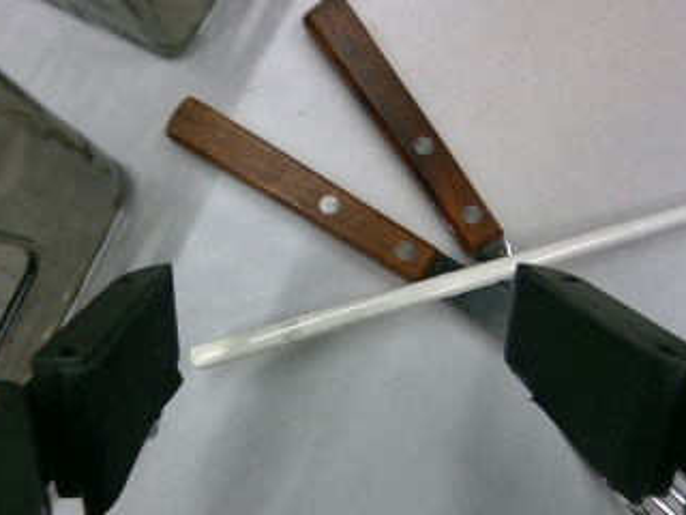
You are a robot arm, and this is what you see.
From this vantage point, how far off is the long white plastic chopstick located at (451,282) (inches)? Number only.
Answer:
5.7
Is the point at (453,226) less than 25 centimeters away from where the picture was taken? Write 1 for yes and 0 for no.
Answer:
1
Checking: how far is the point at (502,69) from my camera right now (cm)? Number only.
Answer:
16.3
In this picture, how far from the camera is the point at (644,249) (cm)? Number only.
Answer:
15.7
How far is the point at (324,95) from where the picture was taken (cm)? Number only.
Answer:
16.0
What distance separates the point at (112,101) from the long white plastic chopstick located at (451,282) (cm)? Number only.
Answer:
13.1
